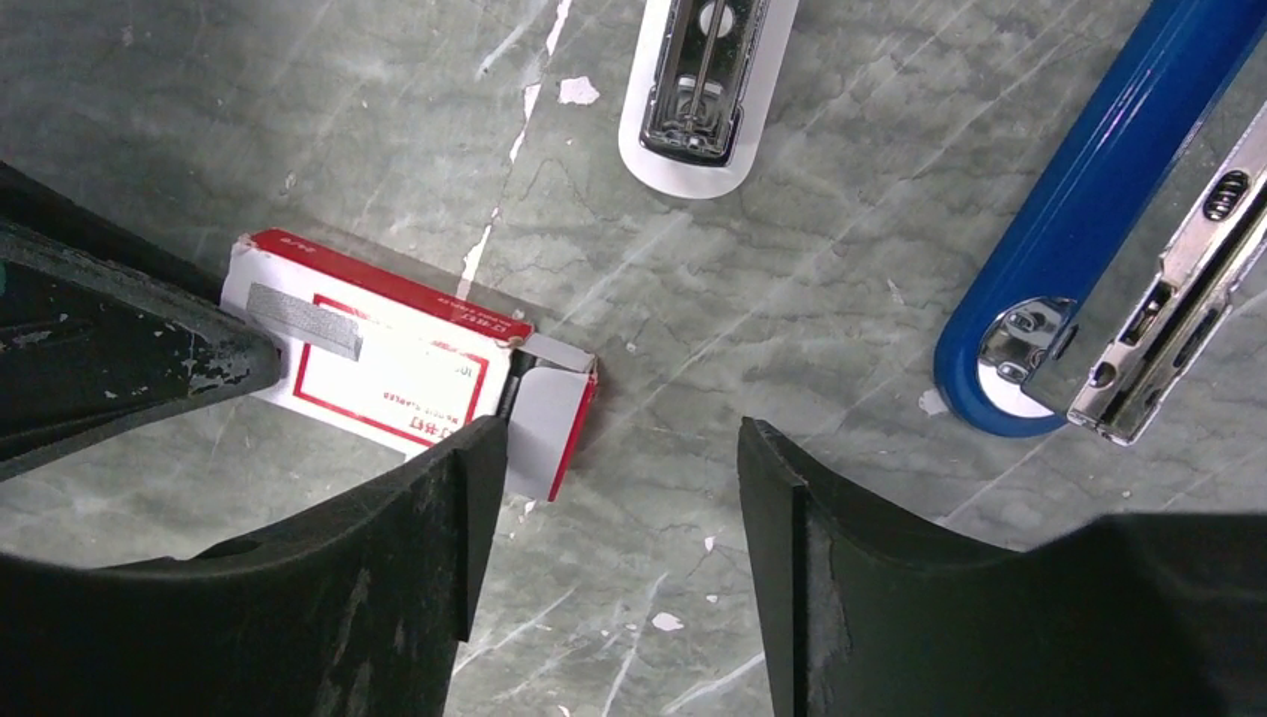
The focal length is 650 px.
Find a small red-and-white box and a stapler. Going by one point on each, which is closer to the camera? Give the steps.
Small red-and-white box: pixel (407, 362), depth ≈ 14.9 cm
Stapler: pixel (710, 51), depth ≈ 12.3 cm
Comparison: 12.3 < 14.9
Closer to the camera: stapler
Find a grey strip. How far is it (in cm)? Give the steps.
Pixel: (292, 317)
Opposite edges: (246, 300), (360, 342)
Apparent span = √((360 - 246)² + (342 - 300)²) = 121 px
Actual span ≈ 2.8 cm
Depth = focal length · actual span / apparent span = 650 · 2.8 / 121 = 15.0 cm
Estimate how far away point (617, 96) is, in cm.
14.4
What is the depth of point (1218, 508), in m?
0.161
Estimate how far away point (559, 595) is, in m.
0.184
